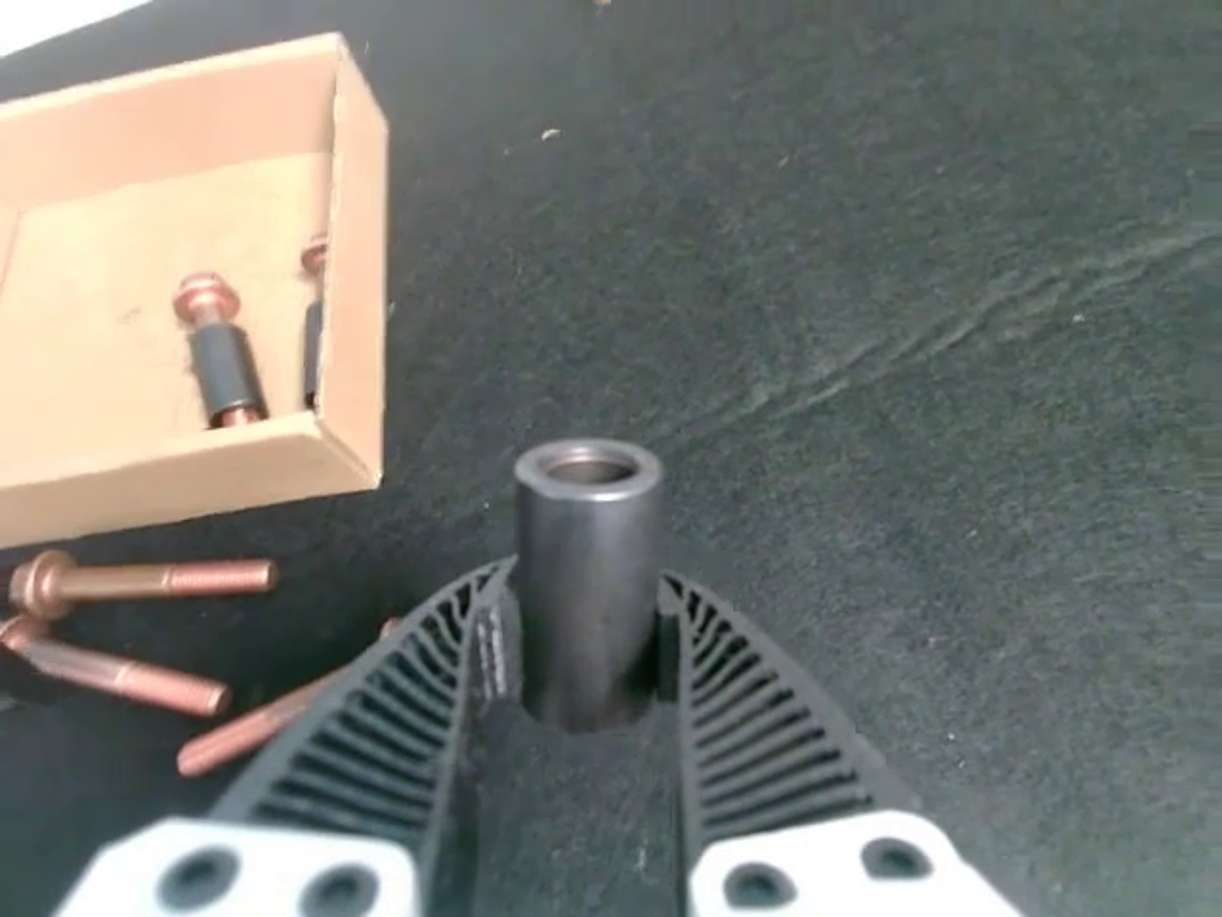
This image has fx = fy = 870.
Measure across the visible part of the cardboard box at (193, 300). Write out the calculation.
Actual size ≈ 15.2 cm
Edges: (193, 62), (193, 516)
Size in the image = 516 - 62 = 454 px
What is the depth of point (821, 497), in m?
0.240
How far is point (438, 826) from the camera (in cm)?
8.3
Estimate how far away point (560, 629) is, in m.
0.123
